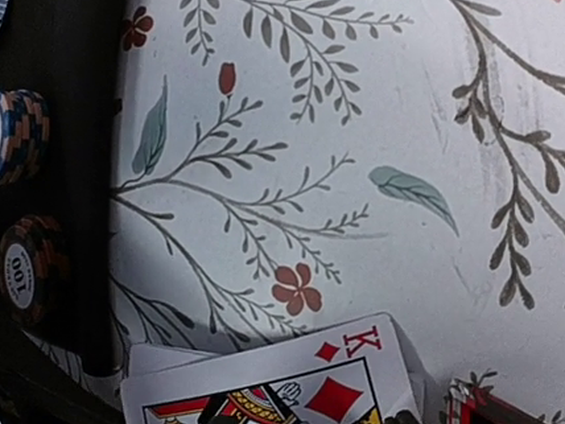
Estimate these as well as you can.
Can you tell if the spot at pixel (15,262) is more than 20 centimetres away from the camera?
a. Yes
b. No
b
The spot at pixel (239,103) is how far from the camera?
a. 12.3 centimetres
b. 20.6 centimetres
a
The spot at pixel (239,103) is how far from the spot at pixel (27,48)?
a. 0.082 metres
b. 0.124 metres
b
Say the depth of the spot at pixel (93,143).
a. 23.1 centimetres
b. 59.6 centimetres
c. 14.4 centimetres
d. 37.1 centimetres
c
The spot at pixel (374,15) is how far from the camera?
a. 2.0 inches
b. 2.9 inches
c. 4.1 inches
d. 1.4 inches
c
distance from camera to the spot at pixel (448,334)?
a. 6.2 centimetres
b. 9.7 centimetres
b
